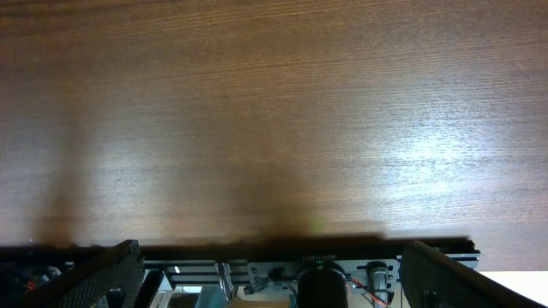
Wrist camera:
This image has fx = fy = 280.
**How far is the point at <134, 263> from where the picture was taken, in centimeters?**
9.1 cm.

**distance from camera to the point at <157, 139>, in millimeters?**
329 mm.

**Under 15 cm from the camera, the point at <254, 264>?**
No.

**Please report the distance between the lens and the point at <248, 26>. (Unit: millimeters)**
262 mm.

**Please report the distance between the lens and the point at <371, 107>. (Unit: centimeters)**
28.9 cm.

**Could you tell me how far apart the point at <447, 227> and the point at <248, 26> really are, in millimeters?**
342 mm.

